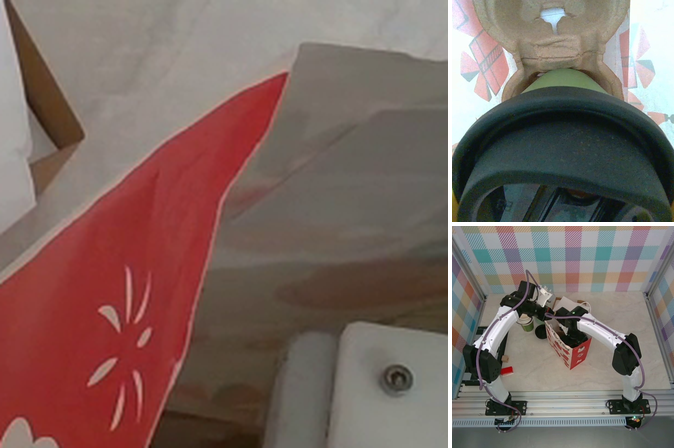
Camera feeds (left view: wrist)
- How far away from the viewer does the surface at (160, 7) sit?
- 16.8 inches
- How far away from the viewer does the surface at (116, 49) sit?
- 16.1 inches
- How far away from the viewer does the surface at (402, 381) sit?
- 6.0 inches
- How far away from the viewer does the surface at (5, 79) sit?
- 11.9 inches
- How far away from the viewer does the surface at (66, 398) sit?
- 4.9 inches
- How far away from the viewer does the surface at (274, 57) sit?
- 17.7 inches
